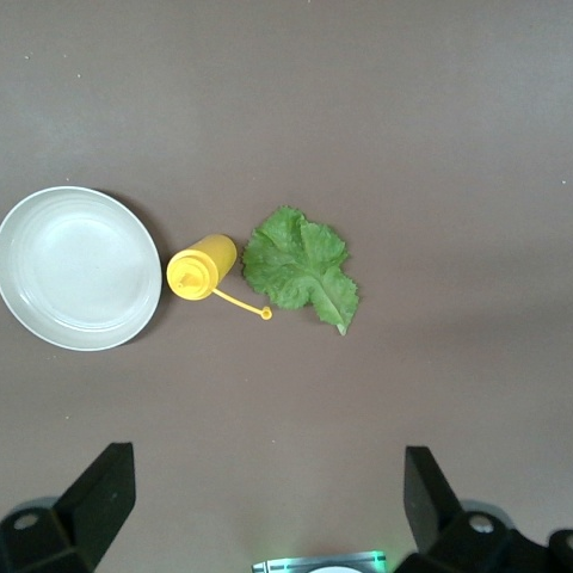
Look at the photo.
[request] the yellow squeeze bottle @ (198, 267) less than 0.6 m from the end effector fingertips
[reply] Yes.
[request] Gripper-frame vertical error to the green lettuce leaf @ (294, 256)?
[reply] Shift 0.053 m up.
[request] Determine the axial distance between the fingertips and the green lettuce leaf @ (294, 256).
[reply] 0.391 m ahead.
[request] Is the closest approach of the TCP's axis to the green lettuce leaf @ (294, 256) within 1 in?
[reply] No.
